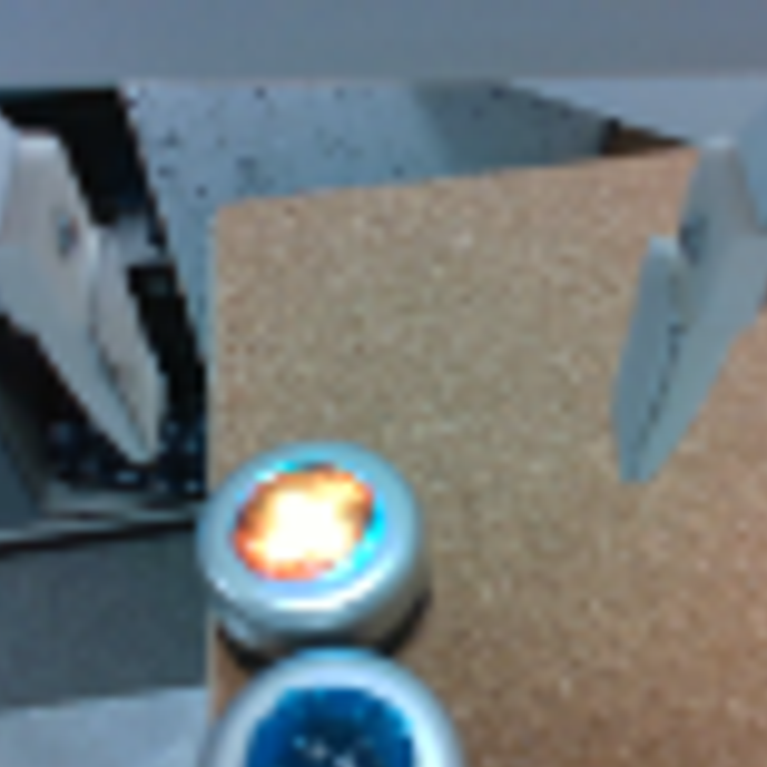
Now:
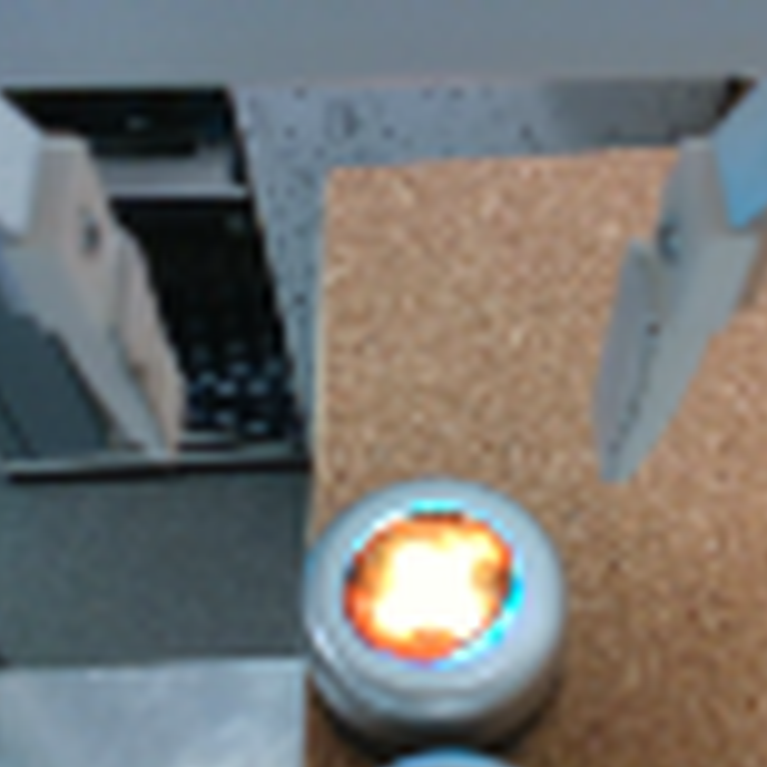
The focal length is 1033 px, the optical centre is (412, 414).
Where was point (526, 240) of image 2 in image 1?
[391, 253]
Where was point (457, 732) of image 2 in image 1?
[333, 639]
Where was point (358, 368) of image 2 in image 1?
[249, 369]
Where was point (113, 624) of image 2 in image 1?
[56, 692]
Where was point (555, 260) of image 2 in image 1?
[417, 268]
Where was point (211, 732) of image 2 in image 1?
[153, 757]
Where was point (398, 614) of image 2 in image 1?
[280, 548]
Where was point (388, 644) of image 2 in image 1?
[273, 573]
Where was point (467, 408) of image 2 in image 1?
[344, 394]
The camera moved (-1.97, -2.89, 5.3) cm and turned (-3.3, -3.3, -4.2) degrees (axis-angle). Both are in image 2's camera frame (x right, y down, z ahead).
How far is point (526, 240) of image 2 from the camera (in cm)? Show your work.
In image 1: (391, 253)
Lens distortion: small
Without the rotation = (391, 253) rotated by (3.3, 3.3, 4.2) degrees = (465, 192)
Disparity in x = 465 - 526 = -61 px
Pixels from centre = 465 - 412 = 53 px
Depth = (focal length · move right - pixels from centre · move ahead) / disparity = (1033 · (-1.97) - 53 · 5.3) / (-61) = (-2035.01 - 280.9) / (-61) = -2315.91 / (-61) = 38.0 cm
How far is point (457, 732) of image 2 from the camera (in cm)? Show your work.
In image 1: (333, 639)
Lens distortion: small
Without the rotation = (333, 639) rotated by (3.3, 3.3, 4.2) degrees = (379, 573)
Disparity in y = 573 - 732 = -159 px
Pixels from centre = 573 - 414 = 159 px
Depth = (focal length · move down - pixels from centre · move ahead) / disparity = (1033 · (-2.89) - 159 · 5.3) / (-159) = (-2985.37 - 842.7) / (-159) = -3828.07 / (-159) = 24.1 cm
